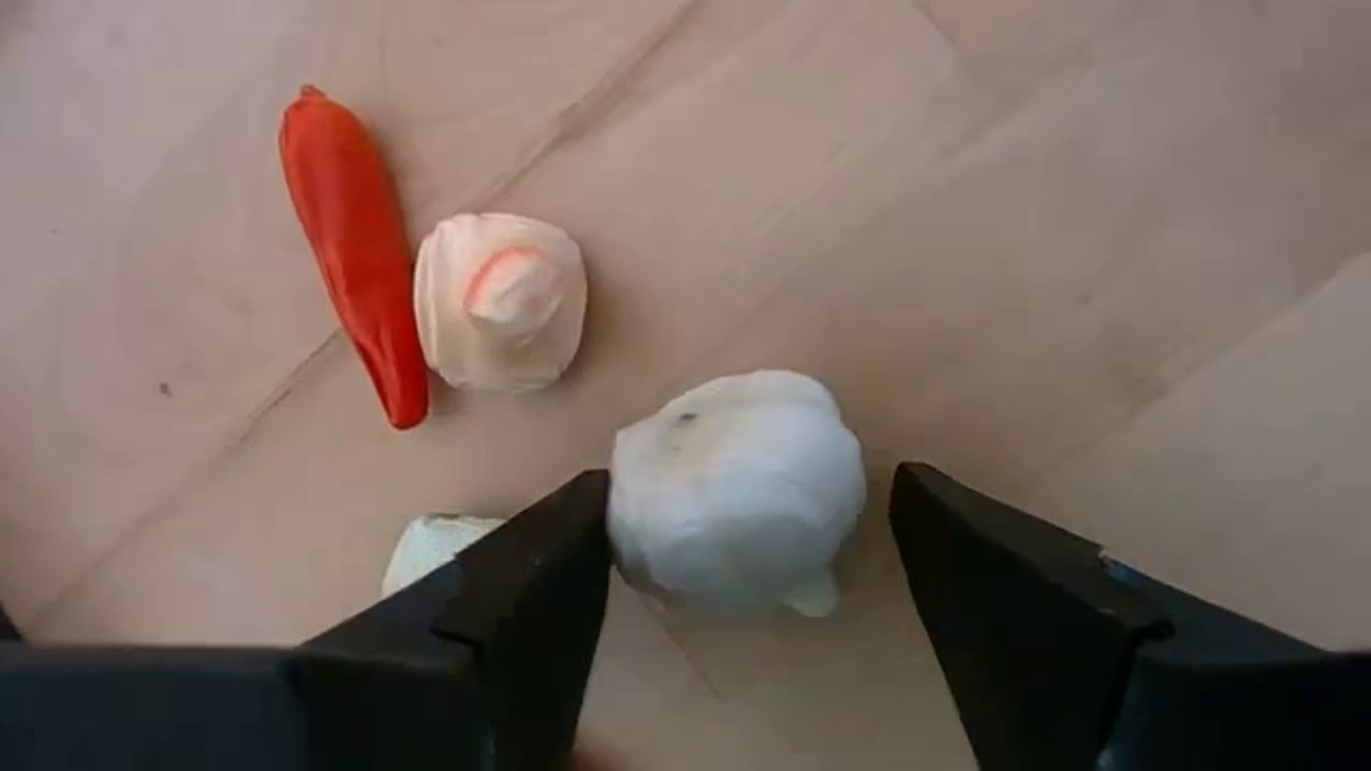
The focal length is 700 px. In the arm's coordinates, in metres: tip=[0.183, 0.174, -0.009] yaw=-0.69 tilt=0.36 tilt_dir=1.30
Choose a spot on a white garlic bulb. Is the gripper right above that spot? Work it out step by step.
White garlic bulb: pixel (737, 491)
Where the gripper would land: (755, 514)
Gap right in the image ≈ -0.002 m
Gap up in the image ≈ 0.007 m
Image right, in the arm's axes = (cos(yaw), sin(yaw)) = (cos(-0.69), sin(-0.69)) = (0.771, -0.637)
Image up, in the arm's axes = (-sin(yaw), cos(yaw)) = (0.637, 0.771)
Move = gap right × image right + gap up × image up = -0.002 × (0.771, -0.637) + 0.007 × (0.637, 0.771) = (0.003, 0.007) m
Target = tip + move = (0.183, 0.174) + (0.003, 0.007) = (0.186, 0.181) m
Length of the move = √(0.003² + 0.007²) = 0.008 m
Lined up (within 0.02 m)? 0.008 < 0.02, so yes
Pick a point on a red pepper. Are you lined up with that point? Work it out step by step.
Red pepper: pixel (352, 245)
Where the gripper would land: (755, 514)
Gap right in the image ≈ -0.065 m
Gap up in the image ≈ 0.042 m
Image right, in the arm's axes = (cos(yaw), sin(yaw)) = (cos(-0.69), sin(-0.69)) = (0.771, -0.637)
Image up, in the arm's axes = (-sin(yaw), cos(yaw)) = (0.637, 0.771)
Move = gap right × image right + gap up × image up = -0.065 × (0.771, -0.637) + 0.042 × (0.637, 0.771) = (-0.023, 0.074) m
Target = tip + move = (0.183, 0.174) + (-0.023, 0.074) = (0.160, 0.248) m
Length of the move = √((-0.023)² + 0.074²) = 0.077 m
Lined up (within 0.02 m)? 0.077 ≥ 0.02, so no
